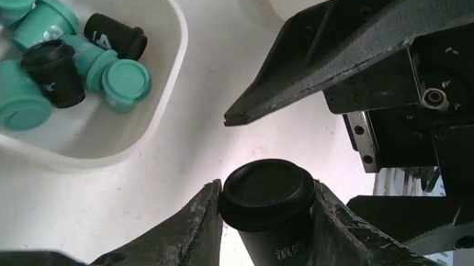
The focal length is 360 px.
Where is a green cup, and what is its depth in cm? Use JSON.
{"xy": [50, 20], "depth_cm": 26.9}
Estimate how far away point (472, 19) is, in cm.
14.0
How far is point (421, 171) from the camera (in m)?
0.453
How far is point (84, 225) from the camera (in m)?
0.267
